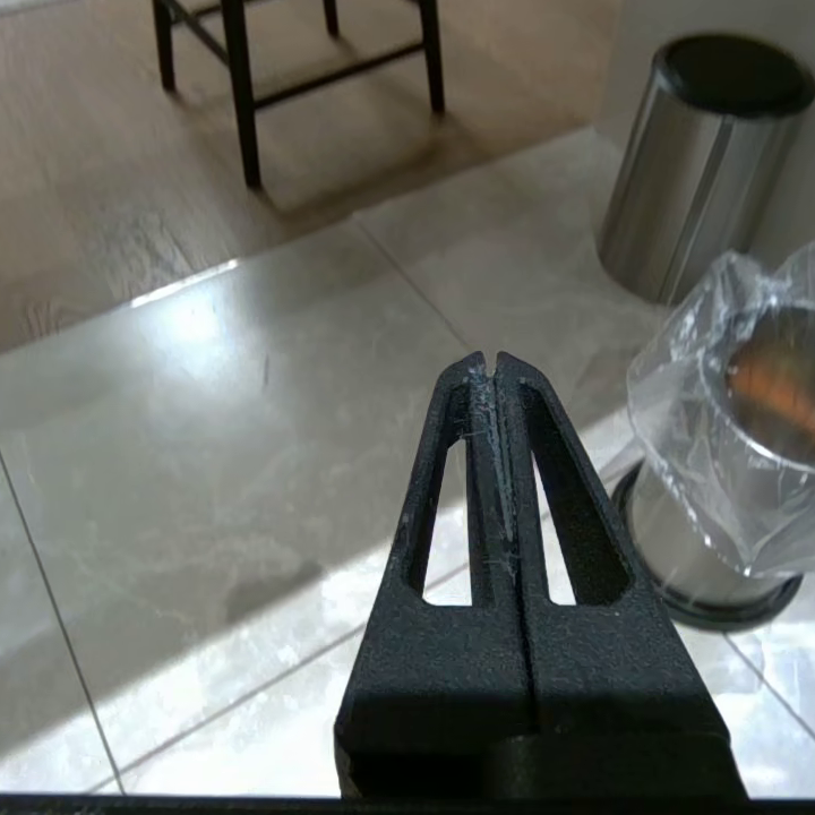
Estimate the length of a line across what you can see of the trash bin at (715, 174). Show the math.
Actual span ≈ 19.8 cm
Endpoints: (630, 137), (765, 197)
Span in pixels = √((765 - 630)² + (197 - 137)²) = 148 px
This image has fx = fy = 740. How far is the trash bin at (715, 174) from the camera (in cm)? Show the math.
Distance = focal length × actual span / span in pixels = 740 × 19.8 / 148 = 99.0 cm
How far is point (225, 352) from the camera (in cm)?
106.7
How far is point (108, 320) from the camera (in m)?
1.101
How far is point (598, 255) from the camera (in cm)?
120.8
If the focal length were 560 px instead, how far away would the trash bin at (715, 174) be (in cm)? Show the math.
Distance = focal length × actual span / span in pixels = 560 × 19.8 / 148 = 74.9 cm
